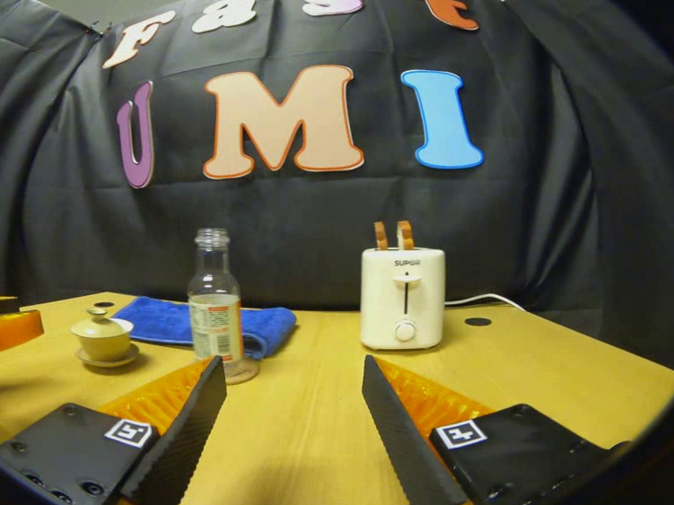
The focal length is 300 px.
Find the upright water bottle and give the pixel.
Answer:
(214, 304)

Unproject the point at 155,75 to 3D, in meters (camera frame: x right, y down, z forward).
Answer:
(-0.540, -0.616, 0.578)

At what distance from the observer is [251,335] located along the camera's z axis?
383 mm

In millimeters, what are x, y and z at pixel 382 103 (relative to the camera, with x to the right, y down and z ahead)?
(117, -389, 576)

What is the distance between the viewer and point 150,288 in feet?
2.229

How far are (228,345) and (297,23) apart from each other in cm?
91.2

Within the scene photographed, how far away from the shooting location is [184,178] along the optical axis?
61.6cm

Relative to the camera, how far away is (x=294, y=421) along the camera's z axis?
0.754 ft

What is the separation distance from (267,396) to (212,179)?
55.3 cm

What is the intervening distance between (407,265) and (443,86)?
1.772 feet

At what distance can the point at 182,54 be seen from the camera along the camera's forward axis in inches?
22.51

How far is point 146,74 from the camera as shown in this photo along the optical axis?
1.897 feet

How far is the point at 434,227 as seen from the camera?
0.599 metres

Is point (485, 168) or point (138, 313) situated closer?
point (138, 313)

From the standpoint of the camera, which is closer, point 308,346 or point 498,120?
point 308,346

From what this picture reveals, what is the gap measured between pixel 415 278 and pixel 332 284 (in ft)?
1.000

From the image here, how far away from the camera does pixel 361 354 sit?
408 millimetres

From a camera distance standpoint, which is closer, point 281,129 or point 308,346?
point 308,346
